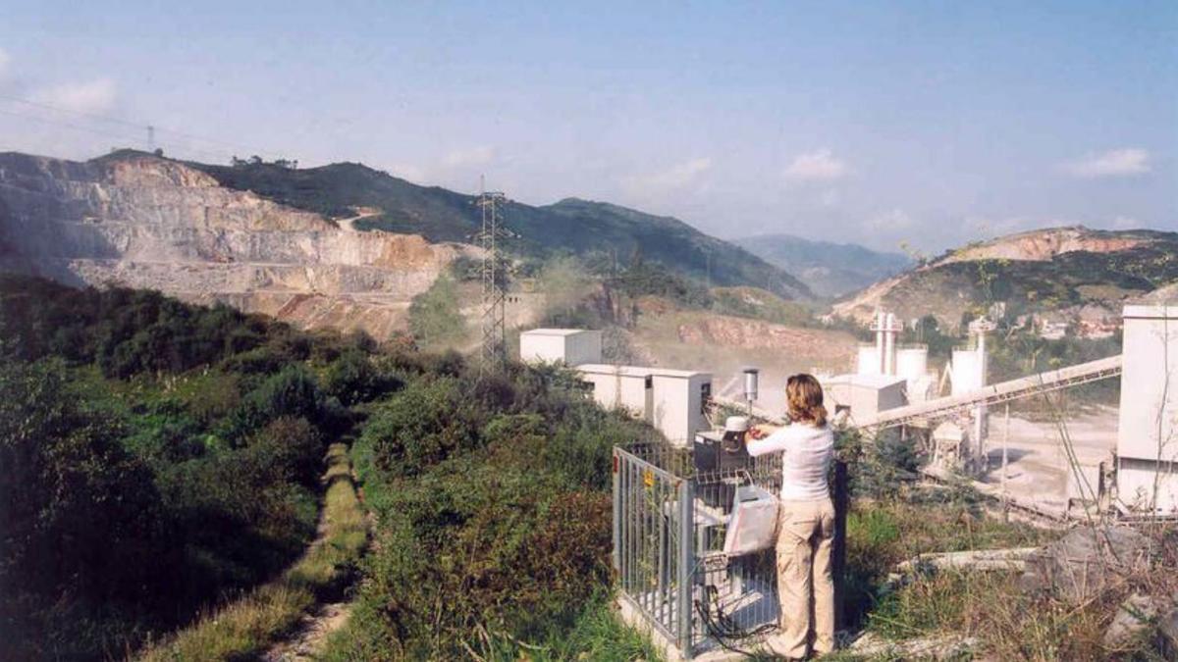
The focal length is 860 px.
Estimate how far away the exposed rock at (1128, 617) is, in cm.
378.5
